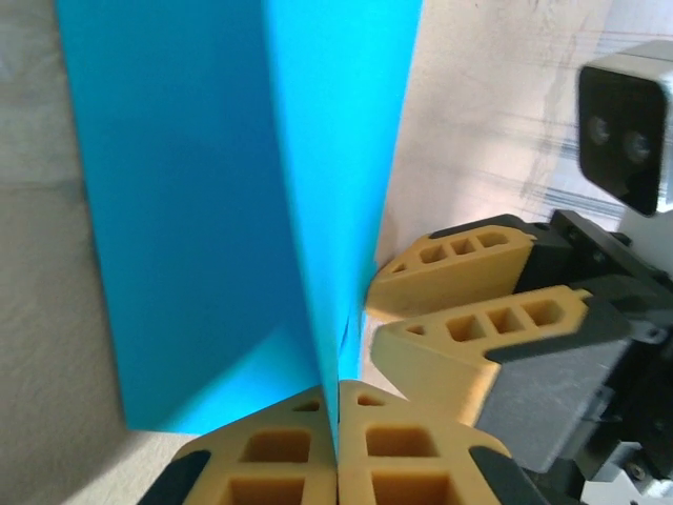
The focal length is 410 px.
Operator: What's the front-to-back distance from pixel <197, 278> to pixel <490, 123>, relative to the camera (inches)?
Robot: The front-to-back separation from pixel <197, 278> back to pixel <490, 123> is 5.8 in.
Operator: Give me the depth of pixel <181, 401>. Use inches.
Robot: Seen from the camera, pixel <181, 401> lies at a depth of 3.3 in.
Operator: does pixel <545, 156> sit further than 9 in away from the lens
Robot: yep
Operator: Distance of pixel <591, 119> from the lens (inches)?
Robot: The estimated depth of pixel <591, 119> from the camera is 5.2 in.
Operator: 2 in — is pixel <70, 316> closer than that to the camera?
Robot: nope
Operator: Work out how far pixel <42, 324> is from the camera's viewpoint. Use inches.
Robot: From where the picture was taken, pixel <42, 324> is about 2.3 in away.
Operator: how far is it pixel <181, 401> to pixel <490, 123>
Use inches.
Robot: The 3D distance between pixel <181, 401> and pixel <490, 123> comes to 8.1 in.
